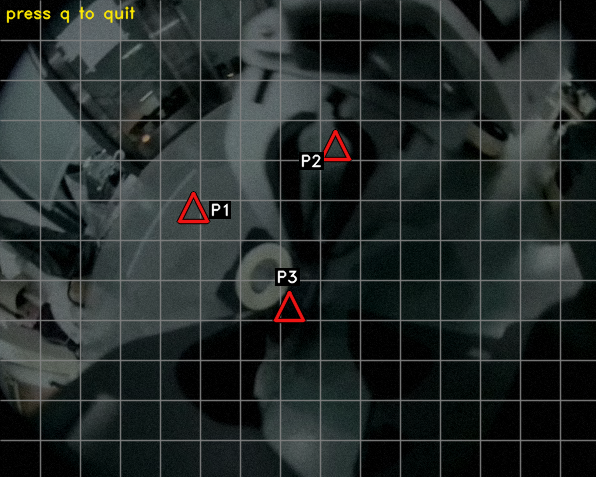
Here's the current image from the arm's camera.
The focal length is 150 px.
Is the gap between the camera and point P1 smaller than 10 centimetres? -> no
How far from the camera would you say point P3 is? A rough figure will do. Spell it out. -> thirteen centimetres
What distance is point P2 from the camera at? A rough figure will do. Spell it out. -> twenty-three centimetres
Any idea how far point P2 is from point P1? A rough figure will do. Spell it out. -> twenty-eight centimetres
